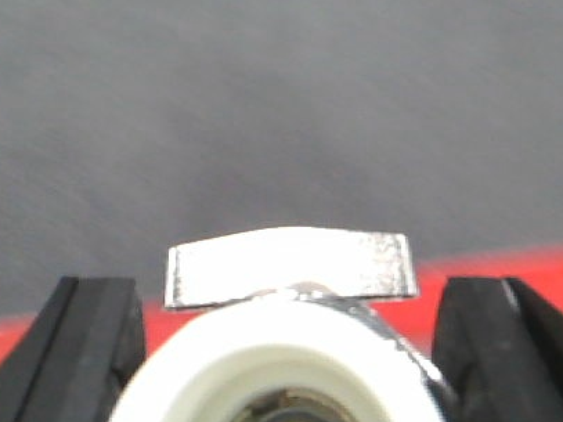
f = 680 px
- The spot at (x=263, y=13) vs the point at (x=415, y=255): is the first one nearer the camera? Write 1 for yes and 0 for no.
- 0
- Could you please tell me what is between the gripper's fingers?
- A rounded, off-white object with a shiny metallic piece is between the fingers.
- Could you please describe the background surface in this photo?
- The background is a plain dark grey surface with a bright red band running across its lower part.
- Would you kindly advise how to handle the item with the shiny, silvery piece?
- Grip it gently but steadily by its sides, and avoid scraping the shiny piece.
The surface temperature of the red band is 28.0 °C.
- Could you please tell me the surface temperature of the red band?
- The surface temperature of the red band is 28.0 °C.
